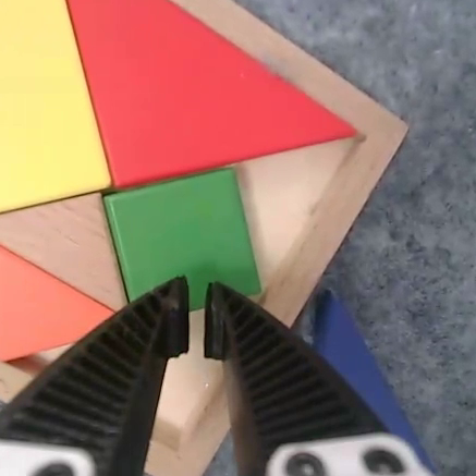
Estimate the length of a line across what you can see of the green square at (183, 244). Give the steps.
Physical size ≈ 3.5 cm
Endpoints: (118, 259), (248, 230)
Size in pixels = √((248 − 118)² + (259 − 230)²) = 133 px
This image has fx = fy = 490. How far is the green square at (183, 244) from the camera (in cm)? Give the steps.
Distance = focal length × physical size / size in pixels = 490 × 3.5 / 133 = 12.9 cm
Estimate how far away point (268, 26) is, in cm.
13.2
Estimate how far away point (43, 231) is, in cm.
12.7
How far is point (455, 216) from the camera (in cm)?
15.6
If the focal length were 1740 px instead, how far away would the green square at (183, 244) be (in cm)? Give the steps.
Distance = focal length × physical size / size in pixels = 1740 × 3.5 / 133 = 45.8 cm
